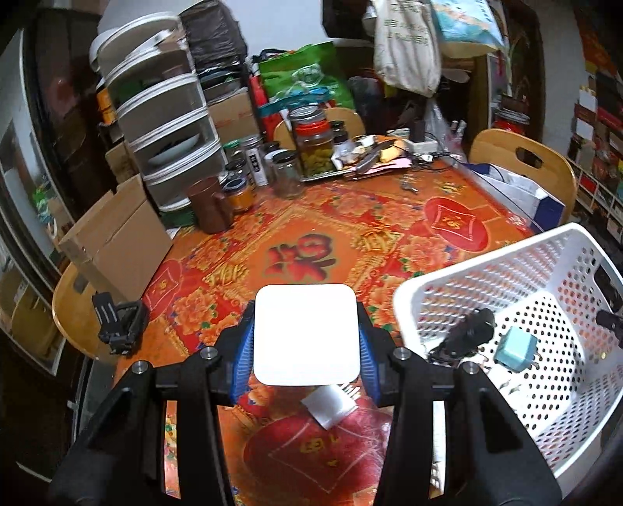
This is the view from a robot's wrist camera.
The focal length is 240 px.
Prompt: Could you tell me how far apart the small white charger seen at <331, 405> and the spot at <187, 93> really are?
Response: 67.0 cm

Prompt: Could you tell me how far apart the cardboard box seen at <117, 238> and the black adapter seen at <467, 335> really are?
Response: 59.4 cm

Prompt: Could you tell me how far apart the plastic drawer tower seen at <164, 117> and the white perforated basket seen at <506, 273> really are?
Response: 69.8 cm

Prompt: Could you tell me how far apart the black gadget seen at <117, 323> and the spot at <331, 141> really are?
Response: 64.3 cm

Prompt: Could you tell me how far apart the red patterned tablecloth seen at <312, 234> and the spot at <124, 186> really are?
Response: 42.4 cm

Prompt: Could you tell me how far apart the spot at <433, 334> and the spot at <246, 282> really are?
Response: 30.7 cm

